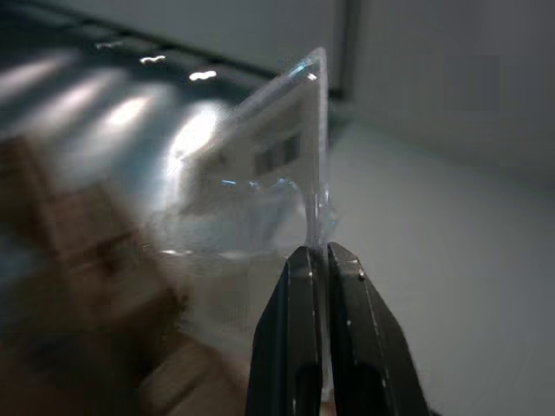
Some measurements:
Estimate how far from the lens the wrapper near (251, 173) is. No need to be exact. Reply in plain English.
The distance from the camera to the wrapper near (251, 173) is 17 cm.
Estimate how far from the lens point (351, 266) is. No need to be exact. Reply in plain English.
The distance from the camera to point (351, 266) is 9 cm.
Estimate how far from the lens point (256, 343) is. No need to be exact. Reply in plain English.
The distance from the camera to point (256, 343) is 7 cm.
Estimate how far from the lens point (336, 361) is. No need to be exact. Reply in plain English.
The distance from the camera to point (336, 361) is 7 cm.
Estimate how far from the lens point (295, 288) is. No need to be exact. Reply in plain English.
The distance from the camera to point (295, 288) is 8 cm.
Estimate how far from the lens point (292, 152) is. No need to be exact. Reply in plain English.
The distance from the camera to point (292, 152) is 15 cm.
